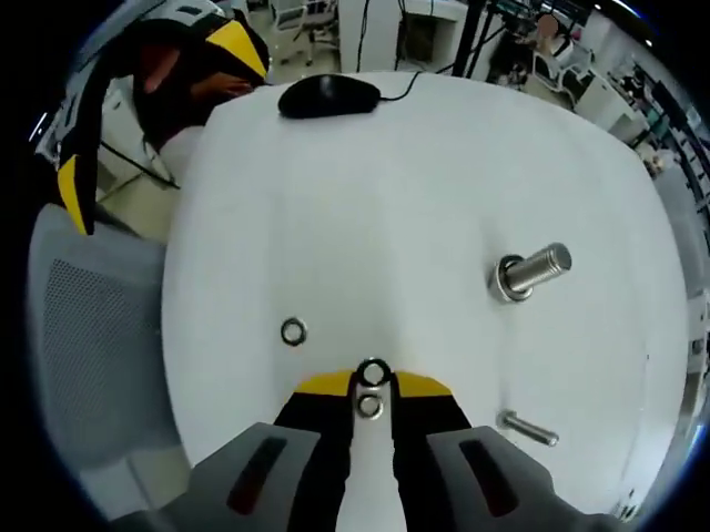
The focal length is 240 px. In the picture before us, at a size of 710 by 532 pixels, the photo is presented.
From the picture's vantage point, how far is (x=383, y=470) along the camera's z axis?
11.9 centimetres

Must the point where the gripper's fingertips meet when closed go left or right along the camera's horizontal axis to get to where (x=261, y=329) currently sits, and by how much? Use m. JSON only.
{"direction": "left", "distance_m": 0.074}

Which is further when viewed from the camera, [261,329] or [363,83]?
[363,83]

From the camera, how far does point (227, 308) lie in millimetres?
152

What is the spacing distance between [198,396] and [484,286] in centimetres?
23.6

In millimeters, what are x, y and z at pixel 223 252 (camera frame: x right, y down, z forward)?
(-111, -15, 165)

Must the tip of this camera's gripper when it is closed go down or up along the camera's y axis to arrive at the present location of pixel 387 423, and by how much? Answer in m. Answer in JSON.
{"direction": "down", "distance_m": 0.038}

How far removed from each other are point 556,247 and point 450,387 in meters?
0.11

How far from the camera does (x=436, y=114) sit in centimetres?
20.8

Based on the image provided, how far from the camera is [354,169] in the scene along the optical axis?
0.18 metres

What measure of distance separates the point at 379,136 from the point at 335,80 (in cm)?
8.7

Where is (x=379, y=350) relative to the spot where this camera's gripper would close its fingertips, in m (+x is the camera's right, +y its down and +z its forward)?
(0.007, -0.011, 0.019)

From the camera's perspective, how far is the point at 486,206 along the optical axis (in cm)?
17.4

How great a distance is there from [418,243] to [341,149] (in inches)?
4.36

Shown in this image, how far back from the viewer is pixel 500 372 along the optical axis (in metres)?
0.14

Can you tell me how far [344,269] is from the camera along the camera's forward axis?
6.27 inches

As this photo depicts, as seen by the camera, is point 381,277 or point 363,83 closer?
point 381,277

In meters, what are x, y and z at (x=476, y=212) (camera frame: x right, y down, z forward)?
(0.092, -0.048, 0.173)

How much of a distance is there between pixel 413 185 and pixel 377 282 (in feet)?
0.28

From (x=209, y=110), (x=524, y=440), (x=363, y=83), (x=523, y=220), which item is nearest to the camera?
(x=524, y=440)

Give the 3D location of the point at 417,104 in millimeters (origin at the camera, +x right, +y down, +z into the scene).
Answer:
(61, -187, 213)

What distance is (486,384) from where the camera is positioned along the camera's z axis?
13.5 centimetres

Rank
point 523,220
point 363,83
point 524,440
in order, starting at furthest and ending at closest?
point 363,83, point 523,220, point 524,440

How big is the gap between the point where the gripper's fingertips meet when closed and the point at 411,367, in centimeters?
3.1

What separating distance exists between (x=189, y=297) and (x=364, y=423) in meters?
0.17

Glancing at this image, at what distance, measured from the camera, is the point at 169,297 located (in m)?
0.15

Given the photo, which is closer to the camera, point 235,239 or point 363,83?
point 235,239
